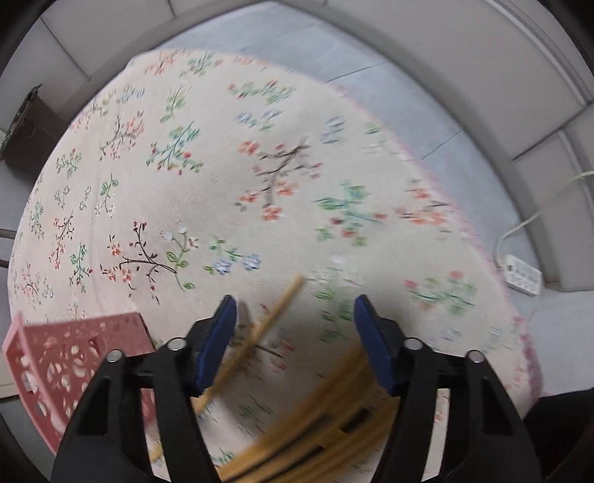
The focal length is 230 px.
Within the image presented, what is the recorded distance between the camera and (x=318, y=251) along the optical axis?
123mm

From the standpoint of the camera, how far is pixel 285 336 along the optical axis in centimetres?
11.6

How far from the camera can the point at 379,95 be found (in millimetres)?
457

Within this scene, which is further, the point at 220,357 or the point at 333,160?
the point at 333,160

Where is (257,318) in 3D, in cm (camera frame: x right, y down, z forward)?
(-2.2, 4.1, 11.8)

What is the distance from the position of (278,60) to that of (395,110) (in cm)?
34.1

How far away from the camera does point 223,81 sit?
139 mm

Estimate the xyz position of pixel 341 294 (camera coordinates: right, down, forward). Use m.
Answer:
(0.024, 0.028, 0.120)

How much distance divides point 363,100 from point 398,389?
565mm

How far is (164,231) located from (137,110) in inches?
4.63

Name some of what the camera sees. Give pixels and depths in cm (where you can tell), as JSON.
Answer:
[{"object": "single chopstick", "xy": [277, 314], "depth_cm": 11.8}, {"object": "cloth-covered table", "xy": [186, 112], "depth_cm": 13.1}, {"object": "pink perforated basket", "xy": [74, 357]}]

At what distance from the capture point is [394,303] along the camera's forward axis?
0.12 meters

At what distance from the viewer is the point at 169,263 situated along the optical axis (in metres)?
0.12

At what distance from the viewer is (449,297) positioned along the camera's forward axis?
0.381 feet

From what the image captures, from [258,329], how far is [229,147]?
10.7 centimetres

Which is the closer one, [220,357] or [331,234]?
[220,357]

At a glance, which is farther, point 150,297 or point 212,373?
point 150,297

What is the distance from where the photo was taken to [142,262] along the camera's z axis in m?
0.12
